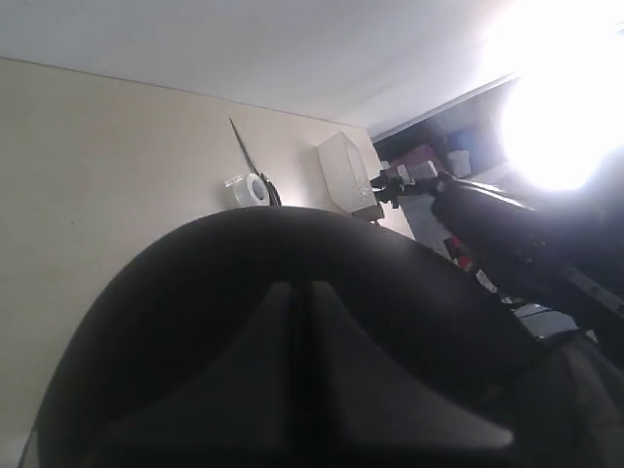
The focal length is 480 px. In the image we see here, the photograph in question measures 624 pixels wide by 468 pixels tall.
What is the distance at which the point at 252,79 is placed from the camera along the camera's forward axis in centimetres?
91.8

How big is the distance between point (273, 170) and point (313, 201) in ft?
0.564

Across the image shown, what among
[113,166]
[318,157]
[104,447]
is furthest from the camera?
[318,157]

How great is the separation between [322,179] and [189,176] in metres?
0.593

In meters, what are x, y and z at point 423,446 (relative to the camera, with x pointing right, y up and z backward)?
(0.012, -0.026, -0.053)

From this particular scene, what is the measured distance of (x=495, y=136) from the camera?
3.499 m

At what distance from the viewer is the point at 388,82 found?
4.635 ft

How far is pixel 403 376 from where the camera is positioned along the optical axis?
7.6 centimetres

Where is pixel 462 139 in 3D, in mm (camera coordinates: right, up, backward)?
(1224, 579, -3867)

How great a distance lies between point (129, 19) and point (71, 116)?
0.442 ft

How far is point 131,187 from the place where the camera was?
24.37 inches

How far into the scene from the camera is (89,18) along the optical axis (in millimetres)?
528

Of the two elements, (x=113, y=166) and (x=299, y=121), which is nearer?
(x=113, y=166)

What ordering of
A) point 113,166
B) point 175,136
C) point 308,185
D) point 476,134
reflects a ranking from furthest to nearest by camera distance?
point 476,134
point 308,185
point 175,136
point 113,166

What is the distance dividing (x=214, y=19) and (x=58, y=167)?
0.277 m

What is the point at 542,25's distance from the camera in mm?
1449

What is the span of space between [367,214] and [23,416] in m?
1.110

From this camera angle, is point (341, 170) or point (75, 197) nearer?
point (75, 197)

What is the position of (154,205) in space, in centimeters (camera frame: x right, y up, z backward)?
(-20.9, 0.9, -64.5)

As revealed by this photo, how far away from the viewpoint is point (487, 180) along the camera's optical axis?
10.855 feet

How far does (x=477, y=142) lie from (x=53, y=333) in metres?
3.629

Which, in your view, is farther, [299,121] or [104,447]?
[299,121]

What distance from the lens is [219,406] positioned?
0.208ft
